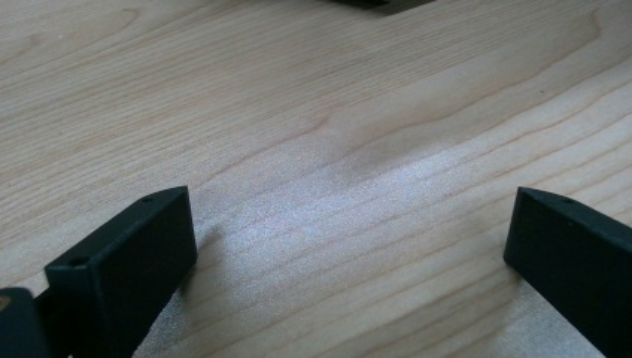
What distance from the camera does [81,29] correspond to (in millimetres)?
217

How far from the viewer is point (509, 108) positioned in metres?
0.181

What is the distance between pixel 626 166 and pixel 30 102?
1.082 feet

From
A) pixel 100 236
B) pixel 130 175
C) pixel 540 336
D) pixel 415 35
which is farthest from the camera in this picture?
pixel 415 35

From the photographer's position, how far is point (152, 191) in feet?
0.536

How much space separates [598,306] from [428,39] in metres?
0.175

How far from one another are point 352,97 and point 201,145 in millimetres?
88

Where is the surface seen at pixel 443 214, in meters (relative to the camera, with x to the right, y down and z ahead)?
(0.061, 0.017, 0.154)

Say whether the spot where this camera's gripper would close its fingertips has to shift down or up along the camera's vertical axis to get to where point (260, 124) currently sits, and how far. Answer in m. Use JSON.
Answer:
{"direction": "up", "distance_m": 0.038}

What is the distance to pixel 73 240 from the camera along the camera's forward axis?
15.2 cm

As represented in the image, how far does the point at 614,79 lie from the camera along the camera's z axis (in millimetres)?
188

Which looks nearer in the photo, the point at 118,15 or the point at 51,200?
the point at 51,200

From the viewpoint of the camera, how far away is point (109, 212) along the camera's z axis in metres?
0.158

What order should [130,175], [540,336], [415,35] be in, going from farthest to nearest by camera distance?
[415,35] → [130,175] → [540,336]

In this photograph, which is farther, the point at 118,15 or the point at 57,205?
the point at 118,15

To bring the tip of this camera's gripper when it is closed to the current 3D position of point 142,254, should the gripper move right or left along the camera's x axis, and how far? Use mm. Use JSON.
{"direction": "left", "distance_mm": 56}

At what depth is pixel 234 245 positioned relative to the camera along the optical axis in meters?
0.150

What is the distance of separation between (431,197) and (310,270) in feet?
0.224

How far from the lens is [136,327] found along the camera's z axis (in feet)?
0.277

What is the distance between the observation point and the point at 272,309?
13.7 centimetres

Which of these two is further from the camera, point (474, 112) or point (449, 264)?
point (474, 112)

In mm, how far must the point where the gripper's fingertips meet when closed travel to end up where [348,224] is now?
42

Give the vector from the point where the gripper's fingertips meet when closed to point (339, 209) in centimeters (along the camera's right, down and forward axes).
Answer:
(0.1, 0.7, 4.3)

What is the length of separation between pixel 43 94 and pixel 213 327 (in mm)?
175

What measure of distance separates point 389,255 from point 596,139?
0.131m

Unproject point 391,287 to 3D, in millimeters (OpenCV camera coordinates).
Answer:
(33, 47, 140)

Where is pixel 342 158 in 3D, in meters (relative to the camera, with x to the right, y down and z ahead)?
(0.013, -0.011, 0.169)
